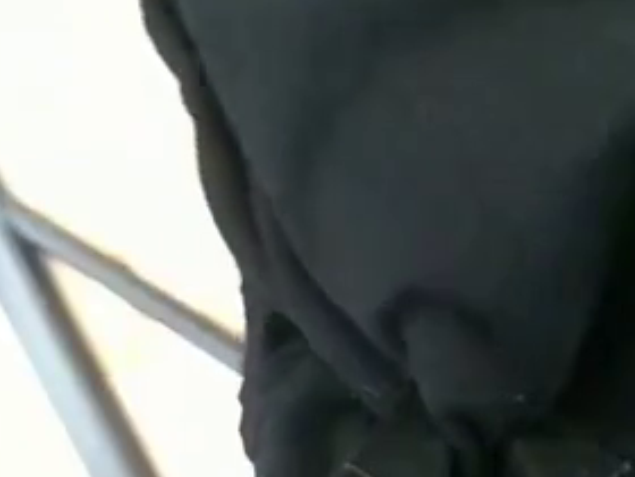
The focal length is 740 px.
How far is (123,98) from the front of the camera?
23.7 cm

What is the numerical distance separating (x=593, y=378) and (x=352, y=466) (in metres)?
0.05

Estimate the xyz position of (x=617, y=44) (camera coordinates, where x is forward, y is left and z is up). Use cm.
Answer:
(10.6, -4.4, 2.9)

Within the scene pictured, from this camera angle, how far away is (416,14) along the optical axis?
4.55 inches

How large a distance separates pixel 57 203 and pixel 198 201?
2.19 inches

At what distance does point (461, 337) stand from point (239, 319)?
0.13 meters

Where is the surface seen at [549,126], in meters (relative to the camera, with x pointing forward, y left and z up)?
(0.104, -0.034, 0.016)

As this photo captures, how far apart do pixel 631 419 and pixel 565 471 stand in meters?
0.04

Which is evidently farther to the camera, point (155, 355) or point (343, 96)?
point (155, 355)

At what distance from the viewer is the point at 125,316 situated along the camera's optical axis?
0.773 feet

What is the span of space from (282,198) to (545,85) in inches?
1.73

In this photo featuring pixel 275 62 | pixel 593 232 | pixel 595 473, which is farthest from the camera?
pixel 275 62

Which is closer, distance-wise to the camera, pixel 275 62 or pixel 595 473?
pixel 595 473

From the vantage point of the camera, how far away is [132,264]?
0.24 metres

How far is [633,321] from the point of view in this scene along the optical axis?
0.346 feet

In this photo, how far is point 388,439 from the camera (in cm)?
8.1

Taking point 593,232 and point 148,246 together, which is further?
point 148,246

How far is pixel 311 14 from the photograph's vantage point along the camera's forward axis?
119 millimetres

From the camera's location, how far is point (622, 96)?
103mm

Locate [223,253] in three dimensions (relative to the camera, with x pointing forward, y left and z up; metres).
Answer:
(0.221, 0.027, -0.005)

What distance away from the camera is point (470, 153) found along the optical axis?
0.11m

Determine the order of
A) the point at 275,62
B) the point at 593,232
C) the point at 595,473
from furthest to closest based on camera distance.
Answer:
the point at 275,62 > the point at 593,232 > the point at 595,473
